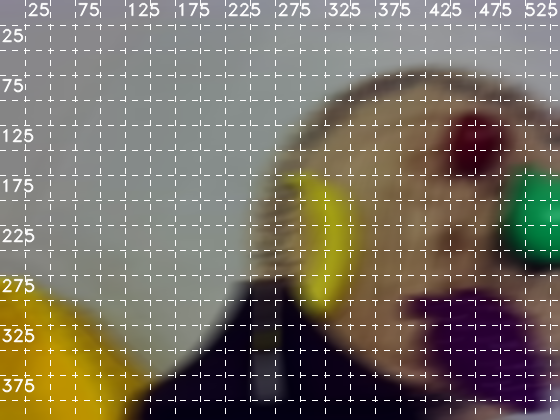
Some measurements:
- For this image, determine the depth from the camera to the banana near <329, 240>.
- around 0.355 metres
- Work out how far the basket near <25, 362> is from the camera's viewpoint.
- around 0.436 metres
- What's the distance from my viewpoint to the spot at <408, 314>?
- around 0.350 metres
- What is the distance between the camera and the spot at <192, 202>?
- around 0.449 metres
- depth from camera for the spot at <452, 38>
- around 0.415 metres
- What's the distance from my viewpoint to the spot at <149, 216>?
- around 0.462 metres
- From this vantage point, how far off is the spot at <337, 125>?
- around 0.417 metres
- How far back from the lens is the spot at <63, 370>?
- around 0.429 metres
